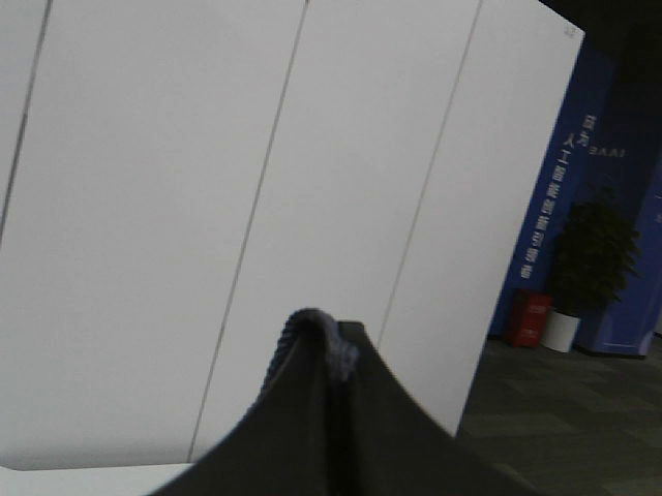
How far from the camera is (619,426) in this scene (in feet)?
12.217

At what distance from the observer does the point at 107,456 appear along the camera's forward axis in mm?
1016

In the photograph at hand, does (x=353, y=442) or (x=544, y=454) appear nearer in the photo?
(x=353, y=442)

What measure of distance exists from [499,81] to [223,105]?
703mm

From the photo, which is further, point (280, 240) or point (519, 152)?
point (519, 152)

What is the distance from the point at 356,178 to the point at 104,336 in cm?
59.9

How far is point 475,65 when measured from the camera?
48.23 inches

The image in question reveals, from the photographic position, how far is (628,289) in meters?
5.323

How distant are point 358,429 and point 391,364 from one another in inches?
51.14

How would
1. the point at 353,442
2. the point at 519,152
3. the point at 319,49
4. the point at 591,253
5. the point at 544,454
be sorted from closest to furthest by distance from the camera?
the point at 353,442, the point at 319,49, the point at 519,152, the point at 544,454, the point at 591,253

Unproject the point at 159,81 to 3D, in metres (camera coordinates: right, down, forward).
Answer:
(-0.299, -0.255, 0.907)

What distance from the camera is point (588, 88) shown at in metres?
5.090

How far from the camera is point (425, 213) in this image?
1.252 metres

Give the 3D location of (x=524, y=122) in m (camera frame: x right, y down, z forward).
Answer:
(0.512, -0.270, 1.343)

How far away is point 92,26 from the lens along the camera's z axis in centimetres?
84.3

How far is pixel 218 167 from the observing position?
988mm

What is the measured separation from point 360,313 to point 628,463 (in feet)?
9.558

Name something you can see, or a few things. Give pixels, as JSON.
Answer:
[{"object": "towel", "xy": [331, 434]}]
